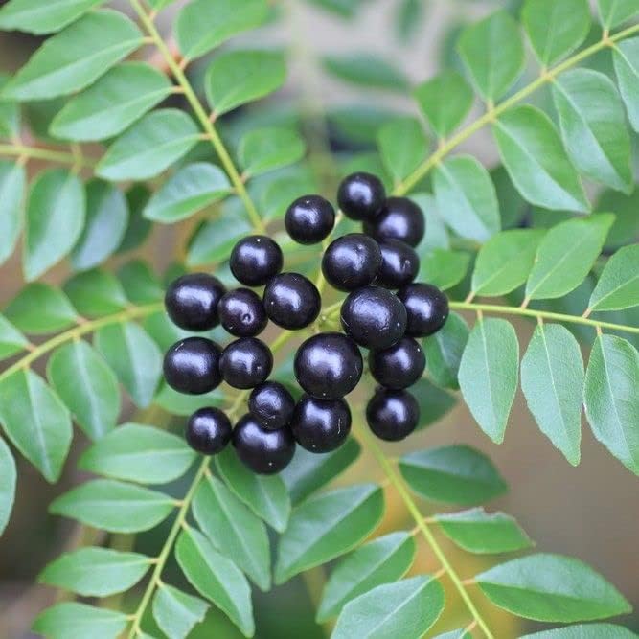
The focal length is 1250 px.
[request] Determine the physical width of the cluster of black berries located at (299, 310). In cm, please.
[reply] 4.6 cm
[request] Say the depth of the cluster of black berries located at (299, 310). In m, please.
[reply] 0.219 m
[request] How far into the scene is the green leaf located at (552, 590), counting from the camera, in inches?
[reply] 8.9 in
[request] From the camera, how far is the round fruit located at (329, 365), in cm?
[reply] 21.3 cm
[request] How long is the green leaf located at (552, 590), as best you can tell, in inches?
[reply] 1.1 in
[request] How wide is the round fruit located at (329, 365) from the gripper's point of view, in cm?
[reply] 1.2 cm
